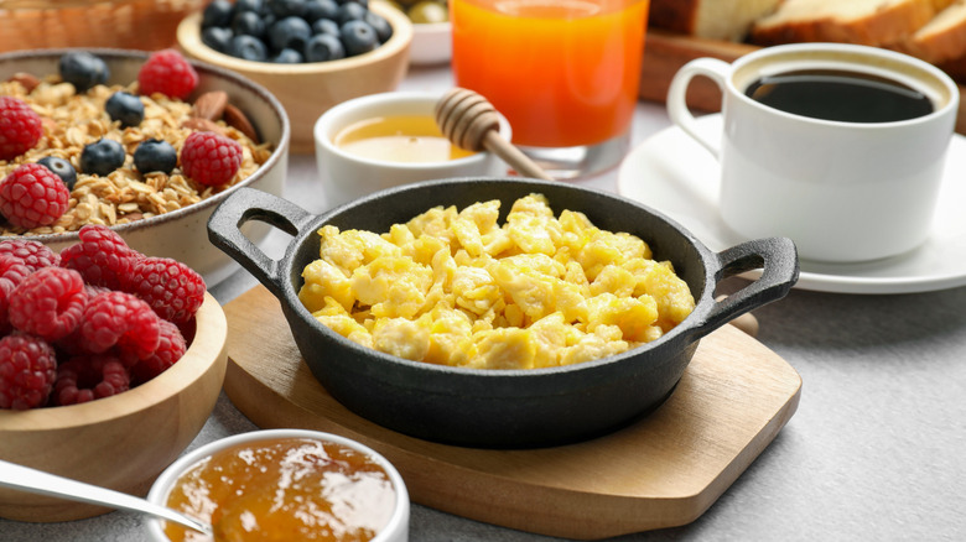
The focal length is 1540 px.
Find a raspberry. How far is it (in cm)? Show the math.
Position in the image: (100, 256)
Opposite edges: (63, 249), (133, 266)
Size in the image = √((133 - 63)² + (266 - 249)²) = 72 px
True size ≈ 2.3 cm
Distance from the camera = focal length · true size / size in the image = 1540 · 2.3 / 72 = 49.2 cm
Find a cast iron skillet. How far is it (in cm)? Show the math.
Position in the image: (500, 391)
Opposite edges: (213, 243), (778, 297)
Size in the image = √((778 - 213)² + (297 - 243)²) = 568 px
True size ≈ 18.4 cm
Distance from the camera = focal length · true size / size in the image = 1540 · 18.4 / 568 = 49.9 cm
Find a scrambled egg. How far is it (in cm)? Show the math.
Position in the image: (496, 287)
Opposite edges: (306, 283), (692, 298)
Size in the image = √((692 - 306)² + (298 - 283)²) = 386 px
True size ≈ 13.2 cm
Distance from the camera = focal length · true size / size in the image = 1540 · 13.2 / 386 = 52.7 cm
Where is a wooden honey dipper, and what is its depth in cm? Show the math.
Position in the image: (481, 130)
Opposite edges: (440, 98), (552, 180)
Size in the image = √((552 - 440)² + (180 - 98)²) = 139 px
True size ≈ 5.9 cm
Distance from the camera = focal length · true size / size in the image = 1540 · 5.9 / 139 = 65.4 cm
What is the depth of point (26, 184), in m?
0.56
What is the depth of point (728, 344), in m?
0.56
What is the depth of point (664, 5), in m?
0.80
